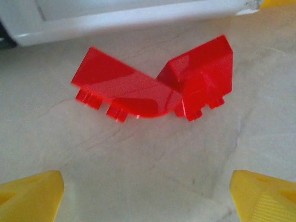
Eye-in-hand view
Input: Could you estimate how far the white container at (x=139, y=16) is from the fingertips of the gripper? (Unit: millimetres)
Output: The white container at (x=139, y=16) sits 79 mm from the gripper's fingertips.
